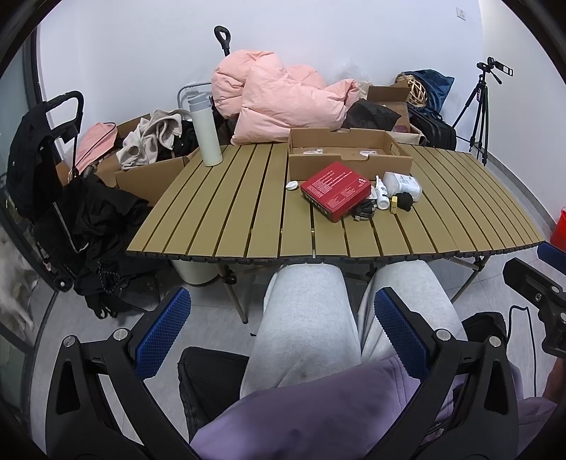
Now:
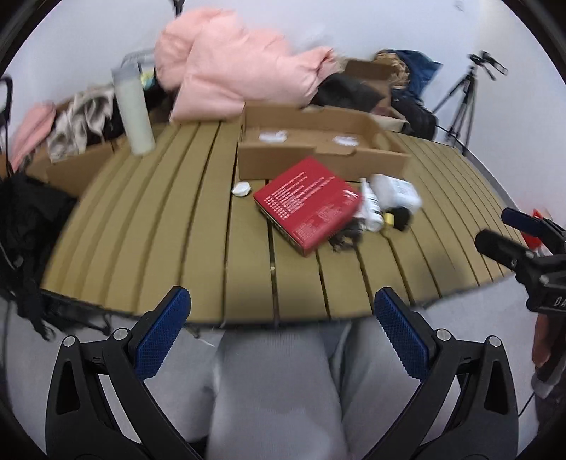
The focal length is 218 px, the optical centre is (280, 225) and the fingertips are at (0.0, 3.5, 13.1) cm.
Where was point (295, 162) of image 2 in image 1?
[327, 165]
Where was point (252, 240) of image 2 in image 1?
[299, 215]
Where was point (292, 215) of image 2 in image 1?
[324, 195]
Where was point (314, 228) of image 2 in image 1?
[338, 201]
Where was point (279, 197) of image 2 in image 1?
[316, 186]
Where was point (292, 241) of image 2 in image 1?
[324, 211]
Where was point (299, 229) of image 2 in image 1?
[328, 201]
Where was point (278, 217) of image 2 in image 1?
[316, 196]
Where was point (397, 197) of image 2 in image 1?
[400, 185]
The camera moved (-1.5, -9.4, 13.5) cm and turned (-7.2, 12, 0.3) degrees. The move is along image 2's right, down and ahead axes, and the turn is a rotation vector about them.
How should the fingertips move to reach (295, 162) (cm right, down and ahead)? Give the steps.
In image 1: (327, 165)
Lens distortion: too large to triangulate
Depth by eye: about 33.4 cm
Right of the camera: about 2.4 cm
Down from the camera: about -9.9 cm
Offset = (right, down, depth) - fingertips = (2.4, -9.9, 33.4) - (0.0, 3.5, 13.1) = (2.4, -13.4, 20.3) cm
Between the fingers? no
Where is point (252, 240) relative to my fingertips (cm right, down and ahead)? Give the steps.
In image 1: (299, 215)
Lens distortion: small
With the camera's turn undone = (299, 215) rotated by (7.2, -12, -0.3) degrees = (253, 187)
Disparity in y = 187 - 240 = -53 px
Pixels from centre = 187 - 225 = -38 px
Depth = (focal length * move down - pixels from centre * move ahead) / disparity = (218 * (-9.4) - (-38) * 13.5) / (-53) = (-2049.2 - (-513)) / (-53) = -1536.2 / (-53) = 29.0 cm
Right of the camera: about -3.9 cm
Down from the camera: about 2.1 cm
Offset = (right, down, depth) - fingertips = (-3.9, 2.1, 29.0) - (0.0, 3.5, 13.1) = (-3.9, -1.4, 15.9) cm
Between the fingers? no
